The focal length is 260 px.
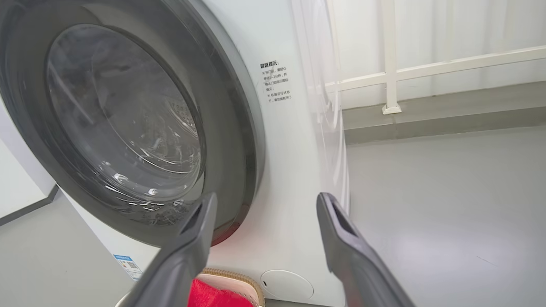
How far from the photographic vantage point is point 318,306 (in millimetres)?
534

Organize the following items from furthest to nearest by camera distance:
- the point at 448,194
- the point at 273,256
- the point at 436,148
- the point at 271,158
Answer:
1. the point at 436,148
2. the point at 448,194
3. the point at 273,256
4. the point at 271,158

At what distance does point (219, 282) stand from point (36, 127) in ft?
1.45

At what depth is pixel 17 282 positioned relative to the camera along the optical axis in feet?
2.83

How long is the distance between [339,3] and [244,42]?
104.8cm

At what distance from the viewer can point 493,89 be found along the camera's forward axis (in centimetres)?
119.6

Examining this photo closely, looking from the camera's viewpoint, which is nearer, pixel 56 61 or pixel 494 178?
pixel 56 61

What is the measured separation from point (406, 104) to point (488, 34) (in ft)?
1.27

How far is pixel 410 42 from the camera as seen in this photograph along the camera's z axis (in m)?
1.16

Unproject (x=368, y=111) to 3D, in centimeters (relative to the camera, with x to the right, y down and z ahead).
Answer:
(46.2, -20.4, 129.5)

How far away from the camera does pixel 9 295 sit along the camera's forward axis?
805mm

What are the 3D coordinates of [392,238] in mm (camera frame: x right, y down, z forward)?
(314, 224, 667)

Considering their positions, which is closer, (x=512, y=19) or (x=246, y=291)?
(x=246, y=291)

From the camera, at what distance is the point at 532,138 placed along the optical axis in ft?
3.00

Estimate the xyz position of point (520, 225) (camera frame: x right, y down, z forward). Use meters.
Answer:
(0.601, 0.173, 0.613)

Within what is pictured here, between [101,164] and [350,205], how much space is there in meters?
0.70

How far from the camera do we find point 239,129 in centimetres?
30.8

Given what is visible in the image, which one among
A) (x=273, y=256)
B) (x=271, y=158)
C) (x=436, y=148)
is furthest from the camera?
(x=436, y=148)

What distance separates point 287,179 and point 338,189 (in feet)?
0.65

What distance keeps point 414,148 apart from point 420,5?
22.70 inches

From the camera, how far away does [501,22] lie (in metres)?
1.05

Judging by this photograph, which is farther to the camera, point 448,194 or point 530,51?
point 530,51

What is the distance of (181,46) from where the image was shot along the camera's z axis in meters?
0.28
